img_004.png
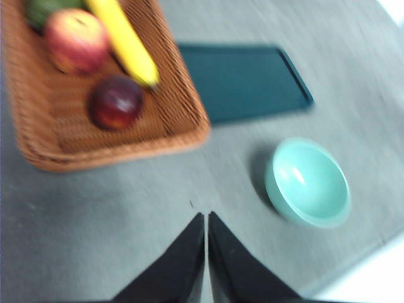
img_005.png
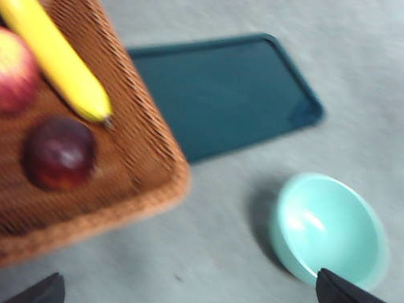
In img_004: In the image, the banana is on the left.
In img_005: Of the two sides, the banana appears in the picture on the left.
